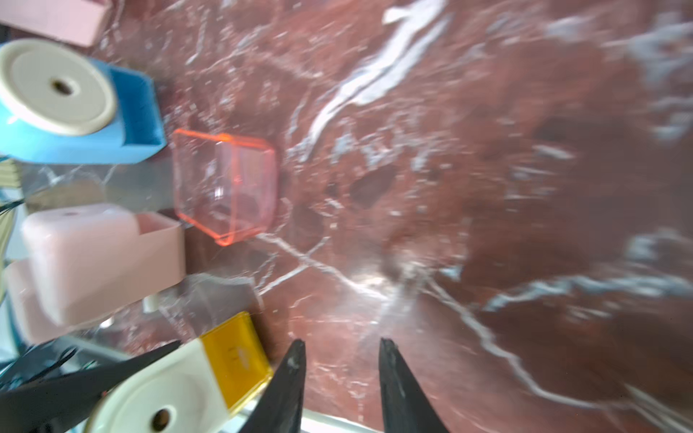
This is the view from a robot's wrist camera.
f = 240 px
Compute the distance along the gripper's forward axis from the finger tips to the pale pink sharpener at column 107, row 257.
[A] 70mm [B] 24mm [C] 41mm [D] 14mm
[A] 70mm
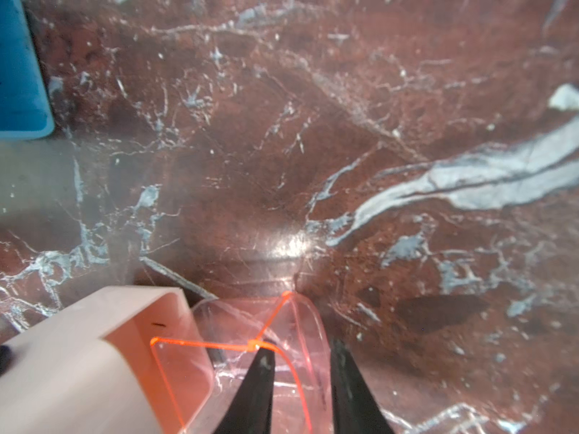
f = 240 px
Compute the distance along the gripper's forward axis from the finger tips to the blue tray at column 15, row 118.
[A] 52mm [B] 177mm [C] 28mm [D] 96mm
[A] 52mm
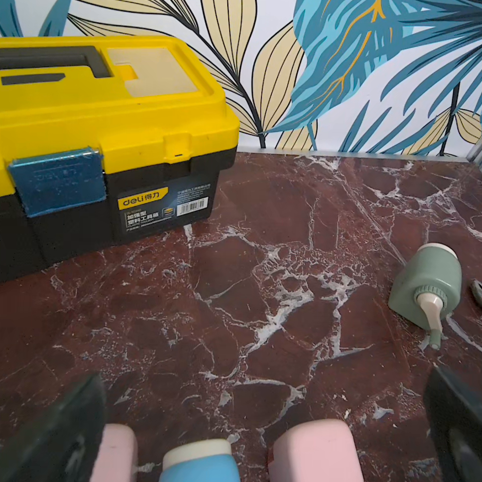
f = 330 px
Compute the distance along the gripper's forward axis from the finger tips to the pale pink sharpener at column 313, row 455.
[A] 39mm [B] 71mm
[B] 71mm
